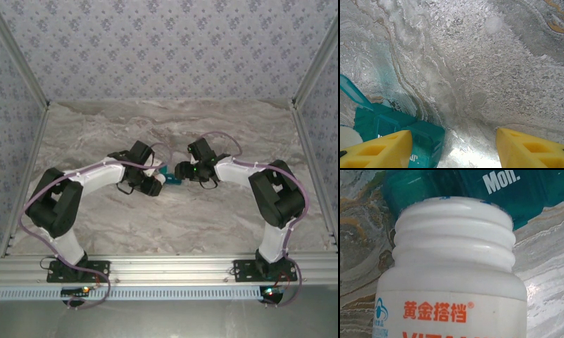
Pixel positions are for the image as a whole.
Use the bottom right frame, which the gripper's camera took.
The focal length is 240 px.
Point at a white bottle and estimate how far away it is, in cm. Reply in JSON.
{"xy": [449, 324], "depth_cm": 5.6}
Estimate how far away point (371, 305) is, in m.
0.110
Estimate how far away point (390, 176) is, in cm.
8.5
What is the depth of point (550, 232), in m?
0.127
